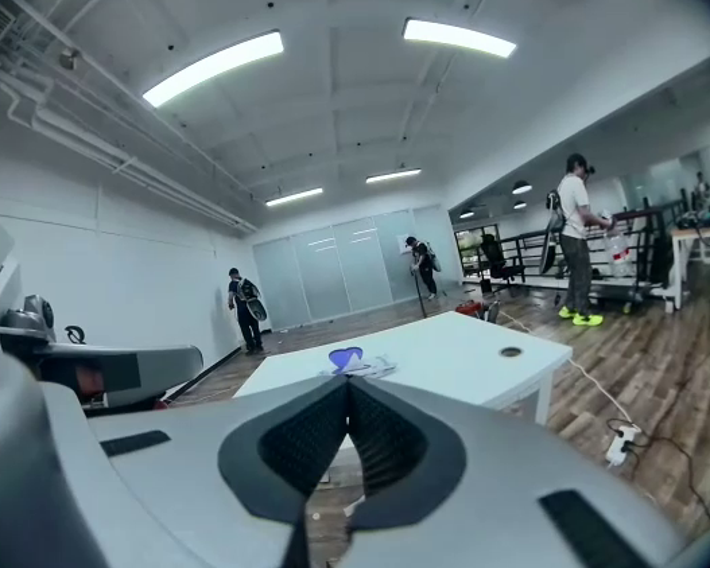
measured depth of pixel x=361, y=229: 5.04 m.
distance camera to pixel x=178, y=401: 1.77 m.
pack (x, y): x=355, y=364
